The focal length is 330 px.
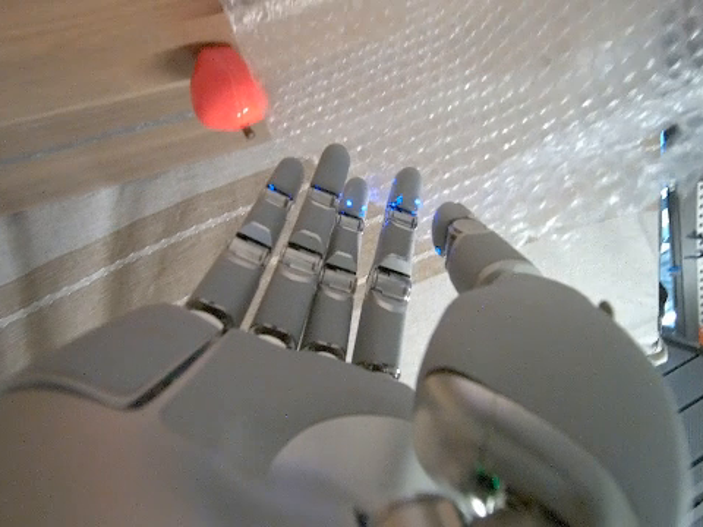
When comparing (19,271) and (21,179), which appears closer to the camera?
(21,179)

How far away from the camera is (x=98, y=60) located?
24.3cm

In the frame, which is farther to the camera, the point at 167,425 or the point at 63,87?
the point at 63,87

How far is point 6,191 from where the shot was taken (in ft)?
1.495

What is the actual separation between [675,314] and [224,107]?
2.551 metres

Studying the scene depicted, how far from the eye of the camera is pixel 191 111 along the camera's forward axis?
391mm

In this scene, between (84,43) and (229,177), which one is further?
(229,177)

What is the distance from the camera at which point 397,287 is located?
0.114m

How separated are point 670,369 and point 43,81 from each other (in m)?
2.485

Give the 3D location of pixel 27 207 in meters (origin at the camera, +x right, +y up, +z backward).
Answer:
(-0.540, 0.086, -0.570)

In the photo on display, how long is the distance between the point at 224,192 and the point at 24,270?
0.366 metres

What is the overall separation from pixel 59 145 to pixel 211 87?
23.0 cm

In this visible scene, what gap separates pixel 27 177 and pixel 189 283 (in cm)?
27.9

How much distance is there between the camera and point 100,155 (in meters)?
0.440

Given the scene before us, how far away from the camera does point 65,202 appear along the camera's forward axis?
60.8cm

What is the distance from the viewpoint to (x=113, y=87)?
284mm

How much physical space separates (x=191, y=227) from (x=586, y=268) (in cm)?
98.8

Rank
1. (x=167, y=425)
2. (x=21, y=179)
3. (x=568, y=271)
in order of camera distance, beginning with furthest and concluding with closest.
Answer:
1. (x=568, y=271)
2. (x=21, y=179)
3. (x=167, y=425)

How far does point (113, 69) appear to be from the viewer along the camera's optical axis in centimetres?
25.8

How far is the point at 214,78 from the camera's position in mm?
260

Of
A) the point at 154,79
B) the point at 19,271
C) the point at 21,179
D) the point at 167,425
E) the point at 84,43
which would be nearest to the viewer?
the point at 167,425

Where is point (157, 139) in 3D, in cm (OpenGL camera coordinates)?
(-25.4, 15.0, -44.5)

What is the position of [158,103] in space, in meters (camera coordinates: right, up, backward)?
(-0.192, 0.148, -0.340)
